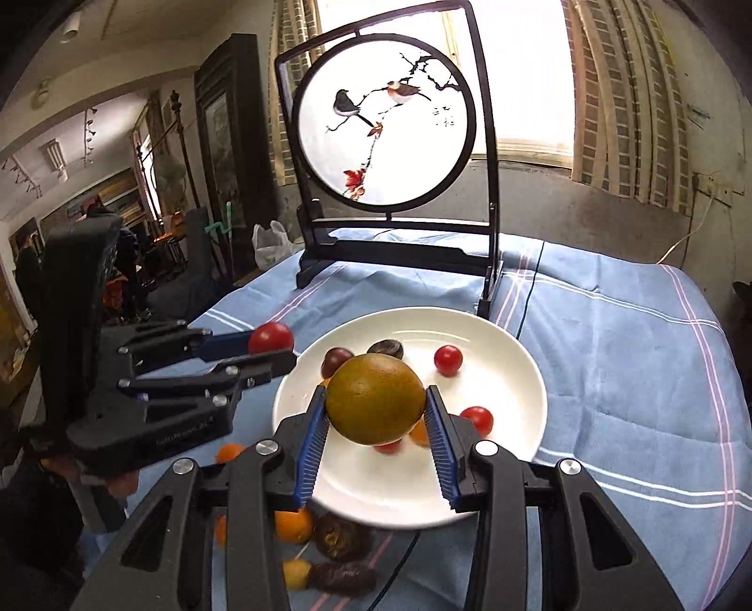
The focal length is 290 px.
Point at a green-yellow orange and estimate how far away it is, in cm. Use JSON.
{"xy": [375, 400], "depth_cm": 10.3}
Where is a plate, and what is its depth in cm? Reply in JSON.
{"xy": [508, 376], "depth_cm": 27.1}
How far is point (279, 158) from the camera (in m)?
1.058
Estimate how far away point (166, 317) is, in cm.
157.1
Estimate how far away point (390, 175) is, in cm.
40.6
